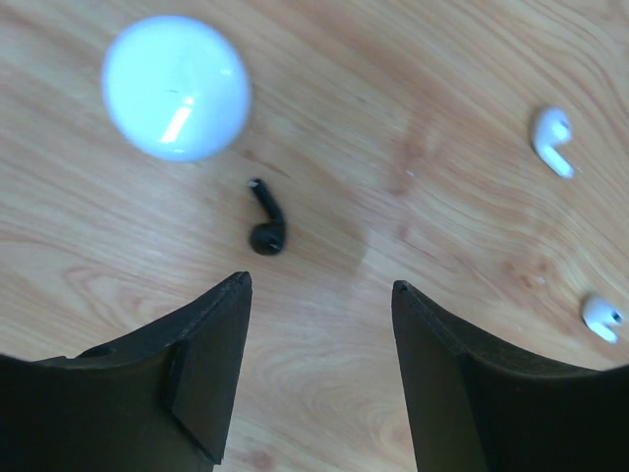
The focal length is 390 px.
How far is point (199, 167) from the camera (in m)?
0.16
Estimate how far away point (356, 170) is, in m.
0.17
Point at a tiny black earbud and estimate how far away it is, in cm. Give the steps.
Pixel: (267, 238)
Endpoints: (267, 187), (268, 254)
Size in pixels = √((268 - 267)² + (254 - 187)²) = 67 px
Physical size ≈ 2.8 cm
Distance from the camera = focal length · physical size / size in pixels = 390 · 2.8 / 67 = 16.3 cm
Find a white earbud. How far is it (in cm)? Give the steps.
Pixel: (553, 128)
Endpoints: (551, 107), (553, 168)
Size in pixels = √((553 - 551)² + (168 - 107)²) = 61 px
Physical size ≈ 2.7 cm
Distance from the camera = focal length · physical size / size in pixels = 390 · 2.7 / 61 = 17.3 cm
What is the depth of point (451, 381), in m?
0.08
